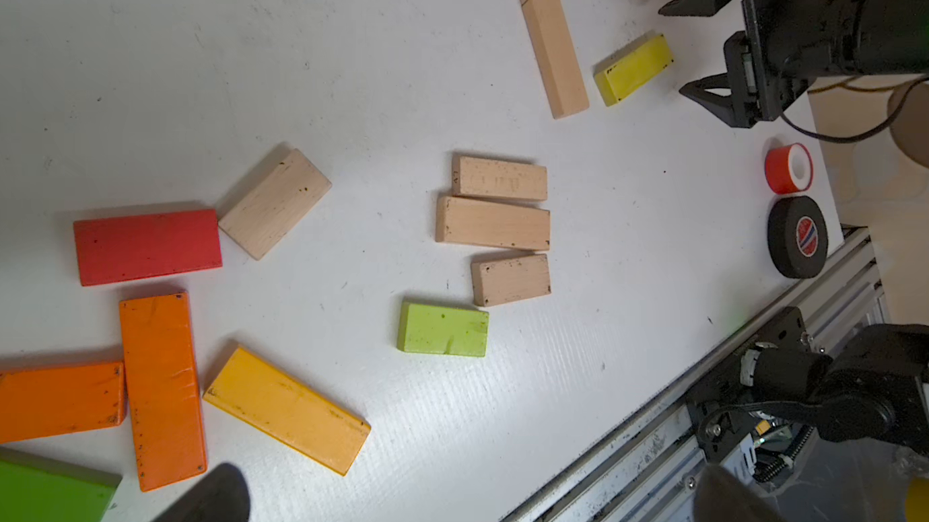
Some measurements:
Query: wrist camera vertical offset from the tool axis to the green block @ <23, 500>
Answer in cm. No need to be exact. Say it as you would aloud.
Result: down: ten centimetres
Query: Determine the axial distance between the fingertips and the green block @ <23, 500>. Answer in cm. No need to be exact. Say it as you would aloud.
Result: seven centimetres
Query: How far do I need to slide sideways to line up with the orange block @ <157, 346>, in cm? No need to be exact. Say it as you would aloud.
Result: left: sixteen centimetres
